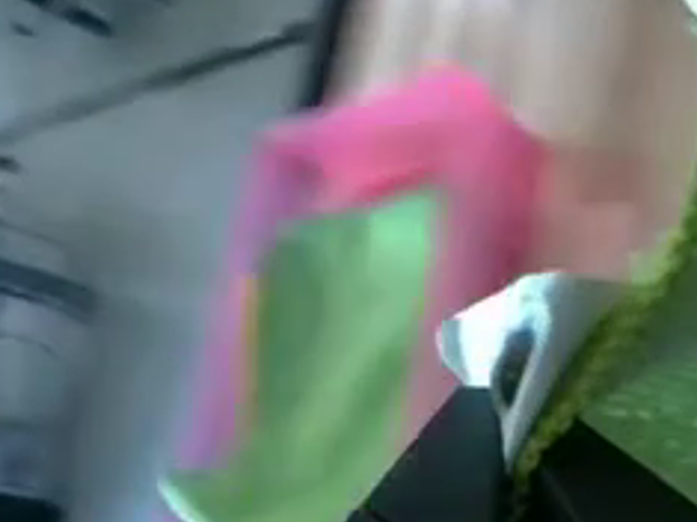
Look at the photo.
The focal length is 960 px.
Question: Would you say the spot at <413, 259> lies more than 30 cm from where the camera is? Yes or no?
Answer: yes

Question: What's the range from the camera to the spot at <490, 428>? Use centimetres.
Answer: around 9.2 cm

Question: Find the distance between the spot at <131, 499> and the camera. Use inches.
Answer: around 100.9 in

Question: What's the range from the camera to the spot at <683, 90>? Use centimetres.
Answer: around 41.0 cm

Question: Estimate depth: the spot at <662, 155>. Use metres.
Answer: around 0.407 m

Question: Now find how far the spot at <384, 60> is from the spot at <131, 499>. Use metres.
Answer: around 2.165 m

